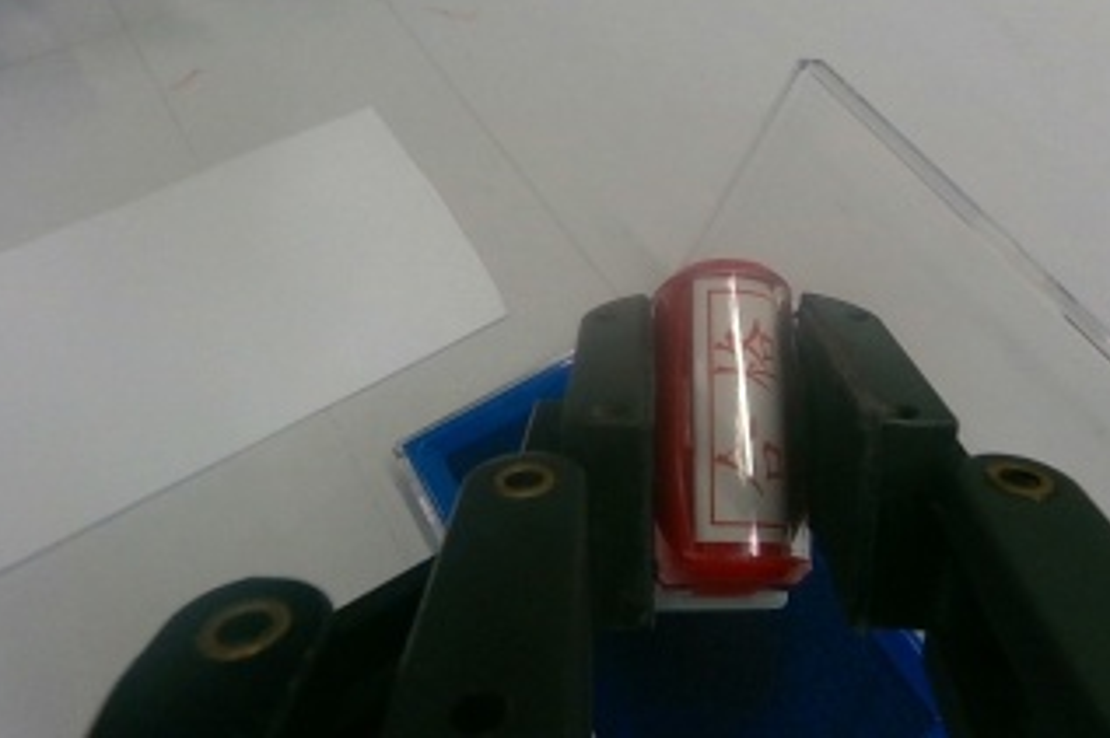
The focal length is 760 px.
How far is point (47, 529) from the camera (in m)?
0.195
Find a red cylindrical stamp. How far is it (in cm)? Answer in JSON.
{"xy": [723, 306], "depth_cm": 9.8}
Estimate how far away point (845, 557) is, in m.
0.079
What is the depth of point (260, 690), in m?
0.052
